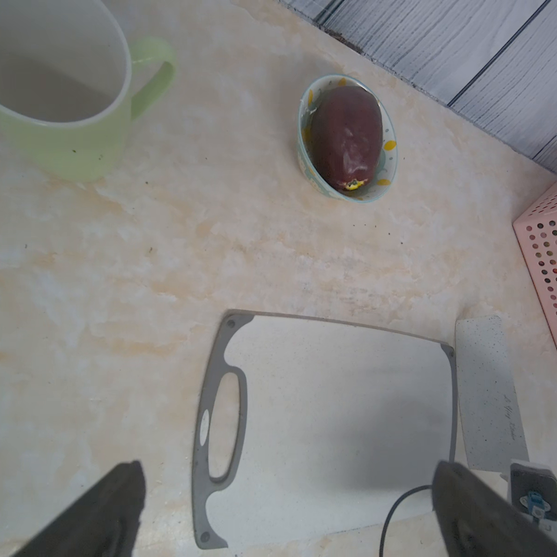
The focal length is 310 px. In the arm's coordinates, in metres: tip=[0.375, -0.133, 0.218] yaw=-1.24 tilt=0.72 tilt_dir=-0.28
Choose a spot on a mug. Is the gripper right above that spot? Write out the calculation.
Mug: pixel (7, 55)
Spot straight below the gripper: (172, 372)
Gap right in the image ≈ -0.109 m
Gap up in the image ≈ 0.188 m
Image right, in the arm's axes = (cos(yaw), sin(yaw)) = (cos(-1.24), sin(-1.24)) = (0.325, -0.946)
Image up, in the arm's axes = (-sin(yaw), cos(yaw)) = (0.946, 0.325)
Move = gap right * image right + gap up * image up = -0.109 * (0.325, -0.946) + 0.188 * (0.946, 0.325) = (0.142, 0.164) m
Target = tip + move = (0.375, -0.133) + (0.142, 0.164) = (0.517, 0.031) m
Length of the move = sqrt(0.142^2 + 0.164^2) = 0.217 m
Lined up (within 0.02 m)? 0.217 >= 0.02, so no
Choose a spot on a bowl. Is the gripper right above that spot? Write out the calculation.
Bowl: pixel (329, 82)
Spot straight below the gripper: (172, 372)
Gap right in the image ≈ 0.129 m
Gap up in the image ≈ 0.259 m
Image right, in the arm's axes = (cos(yaw), sin(yaw)) = (cos(-1.24), sin(-1.24)) = (0.325, -0.946)
Image up, in the arm's axes = (-sin(yaw), cos(yaw)) = (0.946, 0.325)
Move = gap right * image right + gap up * image up = 0.129 * (0.325, -0.946) + 0.259 * (0.946, 0.325) = (0.287, -0.038) m
Target = tip + move = (0.375, -0.133) + (0.287, -0.038) = (0.662, -0.171) m
Length of the move = sqrt(0.287^2 + (-0.038)^2) = 0.290 m
Lined up (within 0.02 m)? 0.290 >= 0.02, so no
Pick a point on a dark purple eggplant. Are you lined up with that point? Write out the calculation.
Dark purple eggplant: pixel (347, 126)
Spot straight below the gripper: (172, 372)
Gap right in the image ≈ 0.136 m
Gap up in the image ≈ 0.207 m
Image right, in the arm's axes = (cos(yaw), sin(yaw)) = (cos(-1.24), sin(-1.24)) = (0.325, -0.946)
Image up, in the arm's axes = (-sin(yaw), cos(yaw)) = (0.946, 0.325)
Move = gap right * image right + gap up * image up = 0.136 * (0.325, -0.946) + 0.207 * (0.946, 0.325) = (0.240, -0.061) m
Target = tip + move = (0.375, -0.133) + (0.240, -0.061) = (0.615, -0.194) m
Length of the move = sqrt(0.240^2 + (-0.061)^2) = 0.248 m
Lined up (within 0.02 m)? 0.248 >= 0.02, so no
